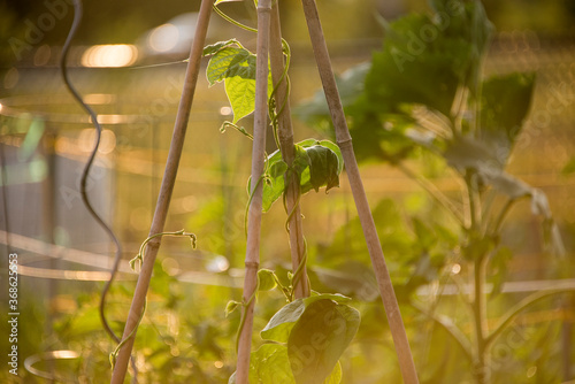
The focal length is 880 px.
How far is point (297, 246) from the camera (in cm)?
103.6
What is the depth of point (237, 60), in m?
1.053
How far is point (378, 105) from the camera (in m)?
1.502
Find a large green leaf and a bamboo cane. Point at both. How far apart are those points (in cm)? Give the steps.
Large green leaf: pixel (293, 315), depth ≈ 99.1 cm
Bamboo cane: pixel (288, 153), depth ≈ 103.7 cm
Gap in the image plane ≈ 18.6 cm
Depth gap = 103.7 - 99.1 = 4.6 cm
Straight-line distance = sqrt(gap in the image plane^2 + depth gap^2) = sqrt(18.6^2 + 4.6^2) = 19.2 cm
